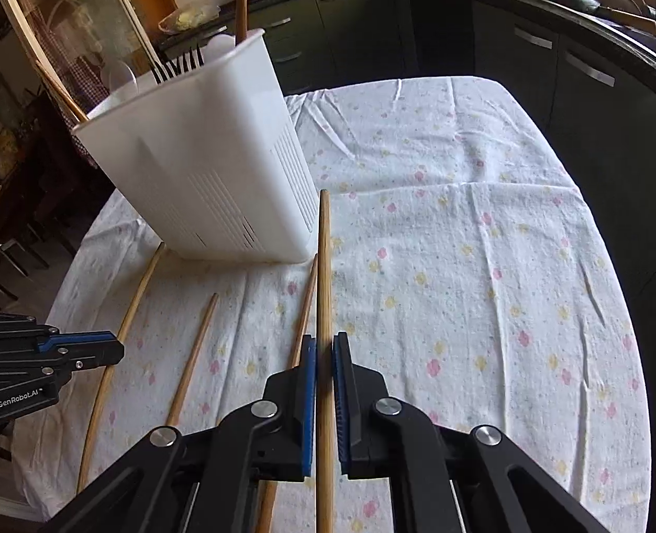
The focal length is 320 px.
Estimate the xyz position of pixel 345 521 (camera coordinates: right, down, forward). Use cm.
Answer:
(1.0, 13.6, 13.3)

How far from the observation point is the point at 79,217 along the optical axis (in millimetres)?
1959

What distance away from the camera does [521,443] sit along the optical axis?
133 millimetres

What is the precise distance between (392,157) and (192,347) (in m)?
0.24

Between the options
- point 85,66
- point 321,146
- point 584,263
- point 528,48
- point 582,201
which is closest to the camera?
point 584,263

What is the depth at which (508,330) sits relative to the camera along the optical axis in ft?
0.56

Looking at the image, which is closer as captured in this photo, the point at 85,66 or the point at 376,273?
the point at 376,273

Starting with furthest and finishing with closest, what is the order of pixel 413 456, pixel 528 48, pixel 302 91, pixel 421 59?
pixel 302 91 > pixel 421 59 > pixel 528 48 > pixel 413 456

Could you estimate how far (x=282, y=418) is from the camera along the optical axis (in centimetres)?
7.7

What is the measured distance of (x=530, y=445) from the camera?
0.427 feet

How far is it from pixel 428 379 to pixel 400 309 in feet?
0.16

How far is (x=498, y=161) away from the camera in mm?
257

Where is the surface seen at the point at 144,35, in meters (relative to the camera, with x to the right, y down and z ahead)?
(-0.950, -1.221, 1.163)

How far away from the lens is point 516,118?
290 millimetres

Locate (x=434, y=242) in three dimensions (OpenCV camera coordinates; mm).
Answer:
(77, -18, 224)

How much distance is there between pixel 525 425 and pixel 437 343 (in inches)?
2.93

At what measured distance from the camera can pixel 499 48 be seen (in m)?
0.61

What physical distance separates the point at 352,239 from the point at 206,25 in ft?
5.70

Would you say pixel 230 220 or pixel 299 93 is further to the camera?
pixel 299 93

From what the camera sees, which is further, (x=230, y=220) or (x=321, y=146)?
(x=321, y=146)

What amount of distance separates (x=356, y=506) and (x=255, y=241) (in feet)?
0.60

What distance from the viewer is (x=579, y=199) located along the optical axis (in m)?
0.21

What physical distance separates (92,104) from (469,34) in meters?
1.40
